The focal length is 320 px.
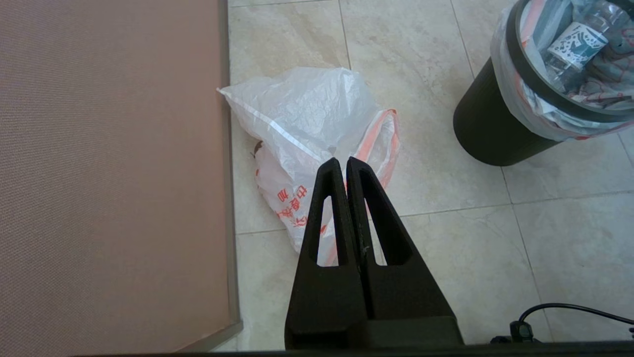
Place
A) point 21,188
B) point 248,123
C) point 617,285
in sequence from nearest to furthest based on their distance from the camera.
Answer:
point 21,188 < point 248,123 < point 617,285

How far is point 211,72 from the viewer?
65.0cm

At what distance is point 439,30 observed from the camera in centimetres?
86.9

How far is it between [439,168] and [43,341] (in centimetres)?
70.1

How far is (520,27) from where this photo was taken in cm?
48.1

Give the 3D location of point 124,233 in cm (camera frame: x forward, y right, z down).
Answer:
(33.2, -19.7, 5.2)

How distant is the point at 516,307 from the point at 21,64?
0.82m

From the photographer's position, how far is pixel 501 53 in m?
0.50

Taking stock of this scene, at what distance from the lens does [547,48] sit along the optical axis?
562 mm

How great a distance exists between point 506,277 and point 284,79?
0.60m

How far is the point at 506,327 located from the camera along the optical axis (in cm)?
63.5

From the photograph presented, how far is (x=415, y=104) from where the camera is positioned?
785 mm

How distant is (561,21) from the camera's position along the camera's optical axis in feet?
1.81

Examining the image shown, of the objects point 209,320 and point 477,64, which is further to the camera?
point 477,64

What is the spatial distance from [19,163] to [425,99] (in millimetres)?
760

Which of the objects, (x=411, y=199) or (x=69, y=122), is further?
(x=411, y=199)

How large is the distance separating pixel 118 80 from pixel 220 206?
0.28 meters

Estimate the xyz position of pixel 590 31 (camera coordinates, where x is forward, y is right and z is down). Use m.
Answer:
(0.522, 0.447, -0.245)

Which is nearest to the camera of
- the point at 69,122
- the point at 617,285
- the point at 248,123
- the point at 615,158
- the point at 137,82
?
the point at 69,122

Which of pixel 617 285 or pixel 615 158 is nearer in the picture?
pixel 617 285

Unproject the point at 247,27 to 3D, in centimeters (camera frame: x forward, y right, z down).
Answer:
(85.1, -17.9, -41.0)

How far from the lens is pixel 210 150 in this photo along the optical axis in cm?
57.4

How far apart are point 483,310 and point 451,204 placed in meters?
0.22
